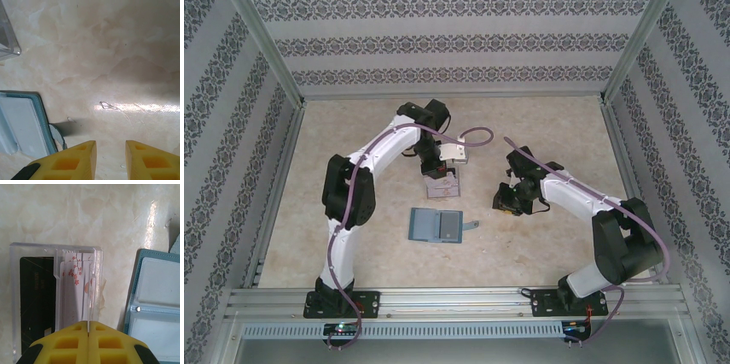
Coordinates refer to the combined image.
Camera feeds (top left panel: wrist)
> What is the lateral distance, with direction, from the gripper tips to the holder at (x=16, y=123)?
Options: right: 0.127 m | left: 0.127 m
left: 0.127 m
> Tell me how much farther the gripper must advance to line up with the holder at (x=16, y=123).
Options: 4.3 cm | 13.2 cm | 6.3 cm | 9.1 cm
9.1 cm
